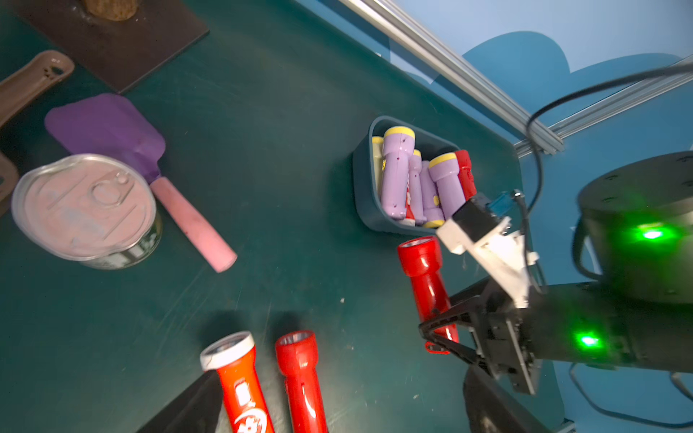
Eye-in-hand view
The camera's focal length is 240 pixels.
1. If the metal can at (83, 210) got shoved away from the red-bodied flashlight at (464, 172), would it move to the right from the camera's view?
No
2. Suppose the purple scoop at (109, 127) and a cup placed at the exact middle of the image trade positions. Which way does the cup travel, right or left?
Left
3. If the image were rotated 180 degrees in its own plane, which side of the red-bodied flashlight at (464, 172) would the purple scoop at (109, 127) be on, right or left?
Right
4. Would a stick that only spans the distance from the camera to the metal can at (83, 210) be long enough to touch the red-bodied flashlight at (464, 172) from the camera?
No
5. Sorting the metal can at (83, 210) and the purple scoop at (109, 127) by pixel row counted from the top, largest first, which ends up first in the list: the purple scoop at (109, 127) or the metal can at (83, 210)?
The metal can
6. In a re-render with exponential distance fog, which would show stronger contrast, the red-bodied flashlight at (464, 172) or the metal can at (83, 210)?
The metal can
